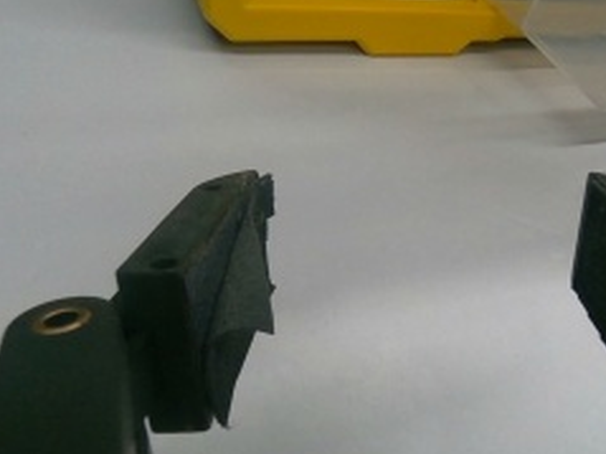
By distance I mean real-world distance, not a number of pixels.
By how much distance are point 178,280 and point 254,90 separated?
0.585ft

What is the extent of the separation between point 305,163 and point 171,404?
5.42 inches

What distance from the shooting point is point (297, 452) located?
0.131 metres

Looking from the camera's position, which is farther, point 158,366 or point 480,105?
point 480,105

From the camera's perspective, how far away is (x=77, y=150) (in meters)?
0.203

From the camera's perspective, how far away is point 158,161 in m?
0.203

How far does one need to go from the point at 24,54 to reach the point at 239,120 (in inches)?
3.57

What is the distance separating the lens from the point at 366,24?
0.262 m

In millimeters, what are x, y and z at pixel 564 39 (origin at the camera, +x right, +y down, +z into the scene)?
(115, -84, 231)

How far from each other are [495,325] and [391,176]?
7.3cm

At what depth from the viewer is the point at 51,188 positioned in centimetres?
18.8

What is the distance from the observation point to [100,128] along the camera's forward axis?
0.213 m

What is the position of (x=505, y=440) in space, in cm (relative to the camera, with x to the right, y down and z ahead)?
(5.3, 5.6, 13.5)

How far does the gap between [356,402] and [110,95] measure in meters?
0.156

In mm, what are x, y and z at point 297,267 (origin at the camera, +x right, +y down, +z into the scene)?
(-1, 13, 172)

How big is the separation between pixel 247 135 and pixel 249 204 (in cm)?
11.7

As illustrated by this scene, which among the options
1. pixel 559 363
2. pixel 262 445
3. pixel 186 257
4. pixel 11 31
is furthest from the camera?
pixel 11 31

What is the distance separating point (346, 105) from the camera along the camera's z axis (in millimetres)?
243

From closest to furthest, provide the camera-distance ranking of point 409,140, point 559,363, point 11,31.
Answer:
point 559,363, point 409,140, point 11,31

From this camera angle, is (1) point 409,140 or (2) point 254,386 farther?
(1) point 409,140

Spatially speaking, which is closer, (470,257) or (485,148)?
(470,257)

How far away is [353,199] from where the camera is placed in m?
0.197

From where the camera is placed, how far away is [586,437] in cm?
13.7
